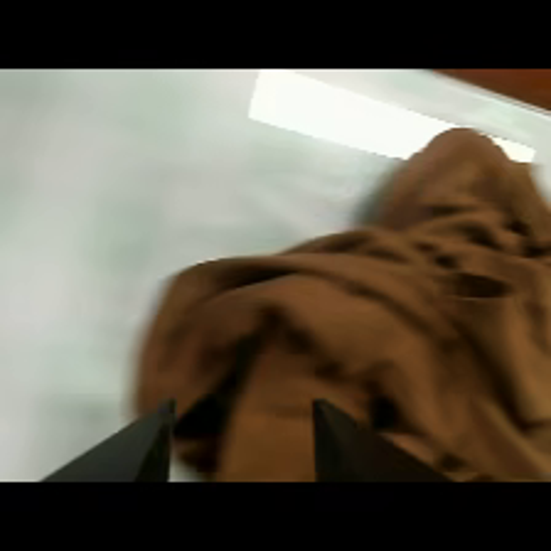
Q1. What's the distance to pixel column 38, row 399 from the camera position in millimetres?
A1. Approximately 296 mm

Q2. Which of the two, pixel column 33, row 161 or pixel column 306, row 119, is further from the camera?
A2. Pixel column 306, row 119

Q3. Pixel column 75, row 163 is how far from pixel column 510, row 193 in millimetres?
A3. Approximately 263 mm

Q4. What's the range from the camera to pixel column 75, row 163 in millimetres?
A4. Approximately 325 mm

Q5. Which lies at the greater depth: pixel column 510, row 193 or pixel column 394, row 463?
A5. Pixel column 510, row 193

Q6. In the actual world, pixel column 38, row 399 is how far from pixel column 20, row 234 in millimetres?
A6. Approximately 91 mm

